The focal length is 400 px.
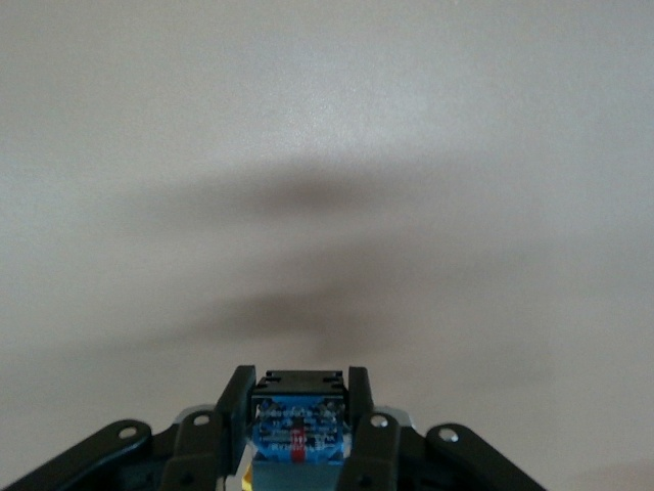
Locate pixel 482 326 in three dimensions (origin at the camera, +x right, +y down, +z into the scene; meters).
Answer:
(0.102, 0.053, 0.262)

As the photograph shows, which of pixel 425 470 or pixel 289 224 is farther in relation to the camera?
pixel 289 224

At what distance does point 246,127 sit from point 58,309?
0.171 metres

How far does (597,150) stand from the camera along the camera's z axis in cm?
23.9

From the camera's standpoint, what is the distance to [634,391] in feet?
0.895

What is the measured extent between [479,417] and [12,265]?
1.072 ft

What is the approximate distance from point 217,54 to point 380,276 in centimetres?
16.4

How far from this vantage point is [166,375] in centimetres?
26.7

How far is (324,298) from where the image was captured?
256mm

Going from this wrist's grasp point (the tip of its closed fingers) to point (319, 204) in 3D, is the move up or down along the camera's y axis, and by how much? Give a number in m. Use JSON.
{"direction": "up", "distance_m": 0.086}

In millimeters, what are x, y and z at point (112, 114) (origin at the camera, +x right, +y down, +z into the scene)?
(-128, -78, 232)

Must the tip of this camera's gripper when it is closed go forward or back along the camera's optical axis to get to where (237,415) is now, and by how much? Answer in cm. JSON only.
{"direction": "back", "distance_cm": 3.4}

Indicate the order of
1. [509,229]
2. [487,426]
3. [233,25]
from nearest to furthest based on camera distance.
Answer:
[233,25] < [509,229] < [487,426]

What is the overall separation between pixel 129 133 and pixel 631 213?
313 millimetres

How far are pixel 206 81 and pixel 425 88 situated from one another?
12.7cm

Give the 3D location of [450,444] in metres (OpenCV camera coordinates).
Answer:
(0.032, 0.052, 0.104)

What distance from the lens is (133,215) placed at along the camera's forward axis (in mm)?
244

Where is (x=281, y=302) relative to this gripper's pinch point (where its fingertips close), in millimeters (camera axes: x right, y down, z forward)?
(-20, -24, 93)

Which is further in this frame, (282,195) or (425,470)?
(282,195)

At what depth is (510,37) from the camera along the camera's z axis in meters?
0.225

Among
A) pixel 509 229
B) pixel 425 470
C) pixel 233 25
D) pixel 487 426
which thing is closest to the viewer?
pixel 425 470

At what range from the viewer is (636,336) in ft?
0.867

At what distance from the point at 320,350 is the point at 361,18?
20.4 centimetres

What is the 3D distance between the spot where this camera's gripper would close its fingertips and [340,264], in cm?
10.2

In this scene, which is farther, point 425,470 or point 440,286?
point 440,286

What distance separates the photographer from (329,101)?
232 millimetres

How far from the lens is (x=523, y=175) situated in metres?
0.241
